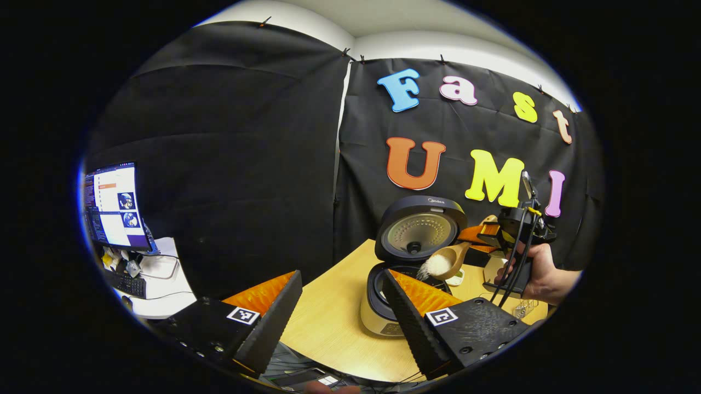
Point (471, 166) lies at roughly 715 mm from the camera.
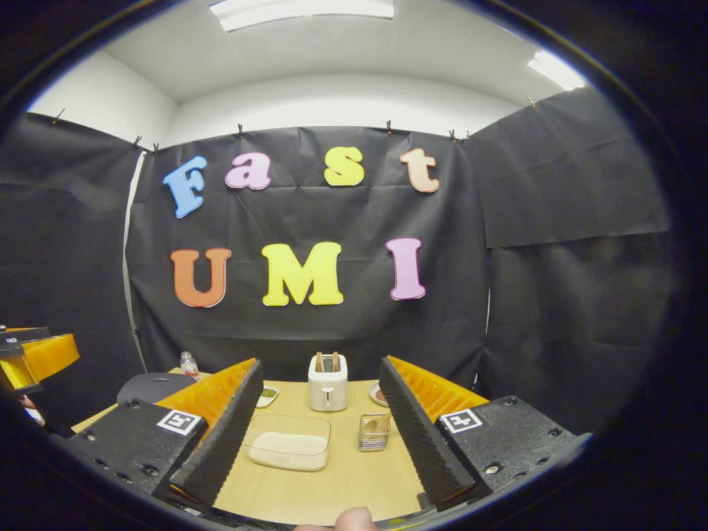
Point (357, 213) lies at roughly 1123 mm from the camera.
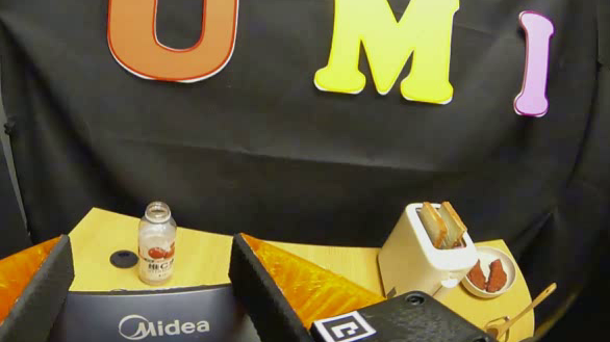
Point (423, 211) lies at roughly 604 mm from the camera.
